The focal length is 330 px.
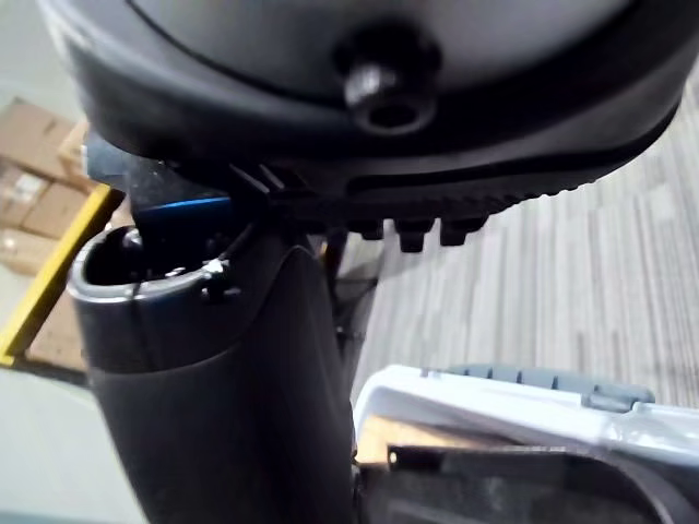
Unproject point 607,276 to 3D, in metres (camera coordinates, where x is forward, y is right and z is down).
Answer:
(0.654, 0.498, 0.018)

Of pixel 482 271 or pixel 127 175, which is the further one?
pixel 482 271

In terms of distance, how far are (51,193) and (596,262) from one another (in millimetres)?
1769

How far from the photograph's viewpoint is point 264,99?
0.165 feet

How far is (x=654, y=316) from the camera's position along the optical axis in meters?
0.57

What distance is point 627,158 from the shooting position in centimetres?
6.7

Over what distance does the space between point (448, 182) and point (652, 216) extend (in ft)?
2.53

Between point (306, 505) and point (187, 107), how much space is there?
0.250 ft

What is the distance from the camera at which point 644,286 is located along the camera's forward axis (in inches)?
23.46

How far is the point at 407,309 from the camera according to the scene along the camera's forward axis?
3.844 feet

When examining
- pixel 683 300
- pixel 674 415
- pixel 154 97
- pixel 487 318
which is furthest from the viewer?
pixel 487 318

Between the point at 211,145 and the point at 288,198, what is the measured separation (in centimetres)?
1.7

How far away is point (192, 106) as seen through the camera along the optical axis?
5.0 centimetres

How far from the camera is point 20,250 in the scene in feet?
4.01

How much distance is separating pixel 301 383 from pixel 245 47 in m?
0.06

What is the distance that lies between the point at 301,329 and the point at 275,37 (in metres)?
0.05

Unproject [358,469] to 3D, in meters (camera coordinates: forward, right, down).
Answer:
(0.204, 0.002, 0.125)

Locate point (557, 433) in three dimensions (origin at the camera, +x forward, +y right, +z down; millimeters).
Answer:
(143, 87, 72)

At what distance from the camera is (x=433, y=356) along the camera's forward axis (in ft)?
3.28

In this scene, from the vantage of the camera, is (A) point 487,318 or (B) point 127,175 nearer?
(B) point 127,175

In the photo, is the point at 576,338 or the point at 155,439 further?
the point at 576,338

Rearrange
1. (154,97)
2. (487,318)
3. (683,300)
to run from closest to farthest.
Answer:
(154,97) < (683,300) < (487,318)

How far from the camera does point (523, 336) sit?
0.77 m
